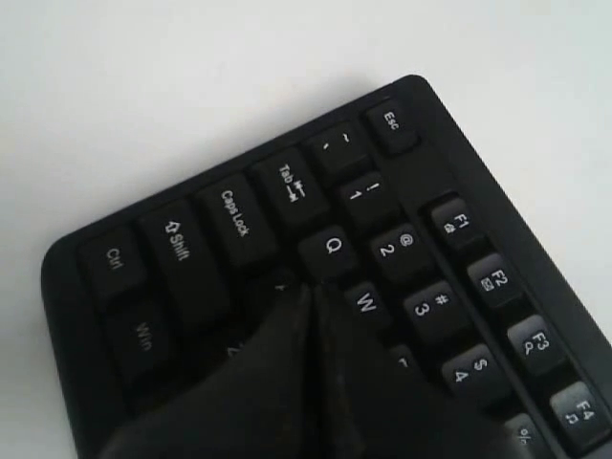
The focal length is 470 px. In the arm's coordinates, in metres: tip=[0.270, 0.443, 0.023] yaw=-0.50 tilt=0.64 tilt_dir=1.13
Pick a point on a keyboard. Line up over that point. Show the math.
Keyboard: at (373, 200)
Spot straight below the gripper: (312, 344)
Offset right in the image: about 0.019 m
Offset up in the image: about 0.041 m
Image right, in the arm's axes = (cos(yaw), sin(yaw)) = (cos(-0.50), sin(-0.50)) = (0.878, -0.479)
Image up, in the arm's axes = (-sin(yaw), cos(yaw)) = (0.479, 0.878)
Move = offset right * image right + offset up * image up = 0.019 * (0.878, -0.479) + 0.041 * (0.479, 0.878) = (0.036, 0.027) m
Goal = tip + move = (0.270, 0.443) + (0.036, 0.027) = (0.306, 0.470) m
Distance to move = sqrt(0.036^2 + 0.027^2) = 0.045 m
Lined up to begin with (within 0.02 m)? 0.045 >= 0.02, so no
